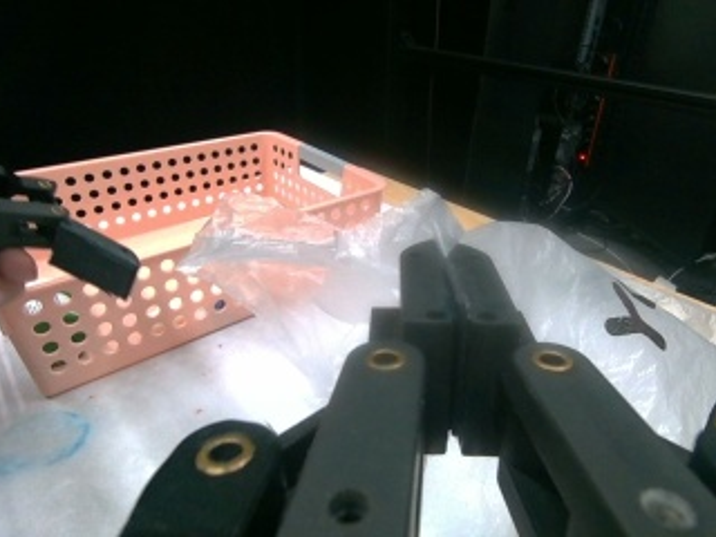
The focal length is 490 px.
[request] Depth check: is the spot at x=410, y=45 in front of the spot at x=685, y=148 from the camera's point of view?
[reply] Yes
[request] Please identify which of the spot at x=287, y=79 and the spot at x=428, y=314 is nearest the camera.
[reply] spot at x=428, y=314
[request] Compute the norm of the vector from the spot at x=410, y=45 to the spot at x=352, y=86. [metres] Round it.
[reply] 0.2
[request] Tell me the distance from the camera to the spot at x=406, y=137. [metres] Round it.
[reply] 1.5
